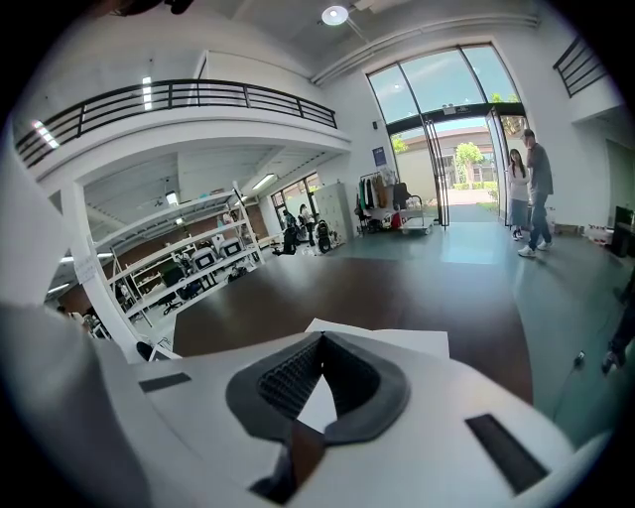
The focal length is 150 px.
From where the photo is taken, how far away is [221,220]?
1.885m

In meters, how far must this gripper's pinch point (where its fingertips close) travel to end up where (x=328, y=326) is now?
0.267

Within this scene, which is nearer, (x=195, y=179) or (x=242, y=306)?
(x=242, y=306)

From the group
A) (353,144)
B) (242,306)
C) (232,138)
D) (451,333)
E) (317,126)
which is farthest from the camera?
(353,144)

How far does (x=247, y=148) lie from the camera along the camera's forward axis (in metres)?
2.303

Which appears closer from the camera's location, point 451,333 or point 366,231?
point 451,333

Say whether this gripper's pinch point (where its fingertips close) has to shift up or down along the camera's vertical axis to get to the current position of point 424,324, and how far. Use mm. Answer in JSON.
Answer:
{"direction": "down", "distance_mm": 89}

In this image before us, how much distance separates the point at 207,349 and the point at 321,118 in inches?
179.73

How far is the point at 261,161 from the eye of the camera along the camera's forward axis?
3.012 m

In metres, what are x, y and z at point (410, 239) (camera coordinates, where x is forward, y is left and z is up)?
(2.804, -1.819, 0.382)

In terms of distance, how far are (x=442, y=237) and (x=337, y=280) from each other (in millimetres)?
2948

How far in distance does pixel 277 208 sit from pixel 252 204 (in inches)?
38.10

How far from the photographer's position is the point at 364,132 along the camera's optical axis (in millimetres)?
3031

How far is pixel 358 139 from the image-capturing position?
10.490ft

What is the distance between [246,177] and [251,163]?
0.526 meters

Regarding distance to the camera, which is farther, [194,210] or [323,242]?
[323,242]

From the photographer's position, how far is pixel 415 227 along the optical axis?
107.71 inches

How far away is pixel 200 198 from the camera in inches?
54.11

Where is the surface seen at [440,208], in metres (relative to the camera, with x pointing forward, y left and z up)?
(2.961, -2.849, 1.190)

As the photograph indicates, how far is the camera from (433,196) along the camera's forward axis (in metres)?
2.985

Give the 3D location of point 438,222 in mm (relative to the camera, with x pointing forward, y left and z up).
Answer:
(3129, -2895, 884)

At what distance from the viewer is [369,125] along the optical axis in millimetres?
2881

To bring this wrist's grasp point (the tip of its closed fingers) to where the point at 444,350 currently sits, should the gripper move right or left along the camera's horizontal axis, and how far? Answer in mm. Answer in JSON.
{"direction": "right", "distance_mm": 226}

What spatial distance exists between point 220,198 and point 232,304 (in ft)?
5.790

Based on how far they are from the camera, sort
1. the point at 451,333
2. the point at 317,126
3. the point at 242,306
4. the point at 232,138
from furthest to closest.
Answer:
the point at 317,126 > the point at 232,138 > the point at 242,306 > the point at 451,333

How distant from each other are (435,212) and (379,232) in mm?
1509

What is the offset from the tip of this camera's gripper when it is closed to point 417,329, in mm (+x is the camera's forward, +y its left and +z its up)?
(157, -206, -96)
